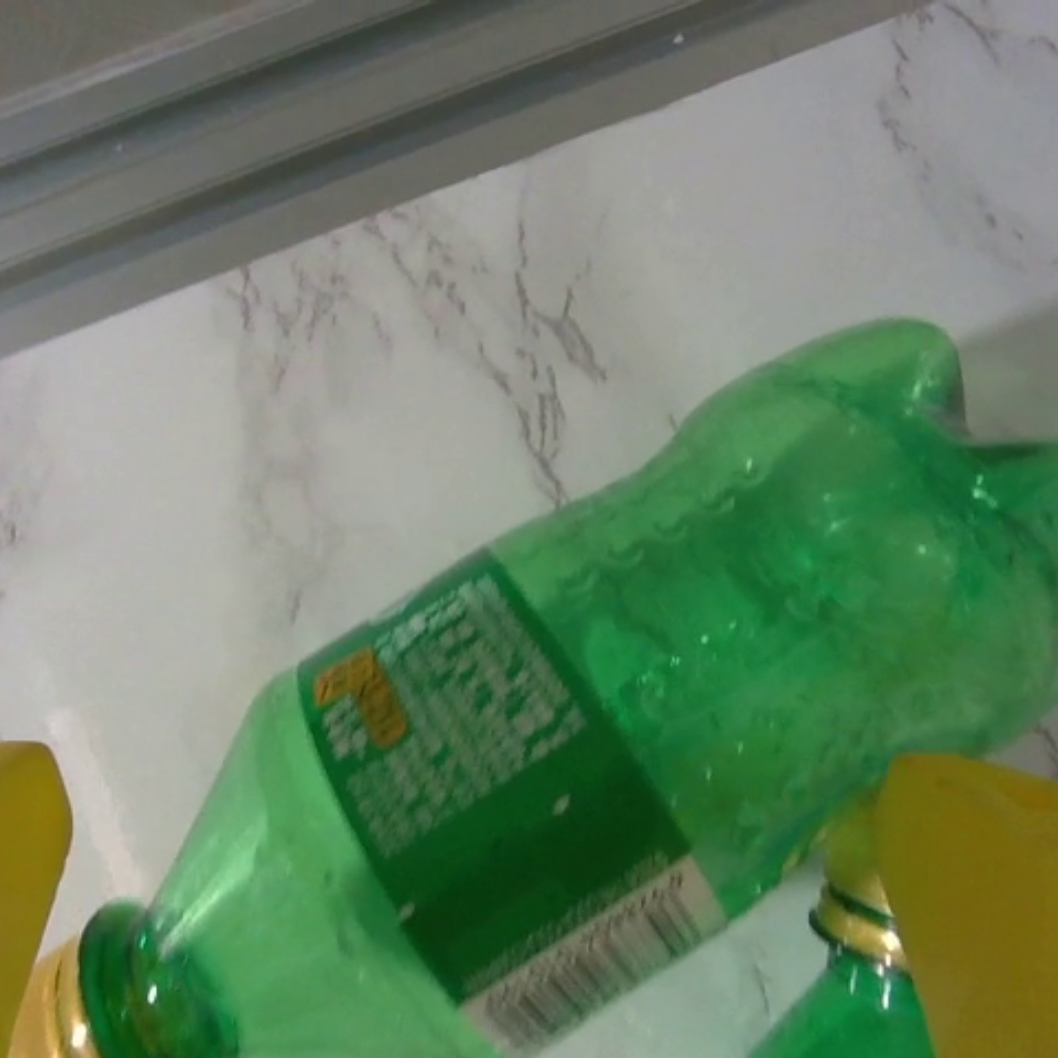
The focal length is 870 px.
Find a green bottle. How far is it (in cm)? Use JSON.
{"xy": [642, 730], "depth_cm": 9.7}
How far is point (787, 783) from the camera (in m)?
0.101
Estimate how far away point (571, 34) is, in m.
0.165
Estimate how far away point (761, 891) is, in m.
0.103
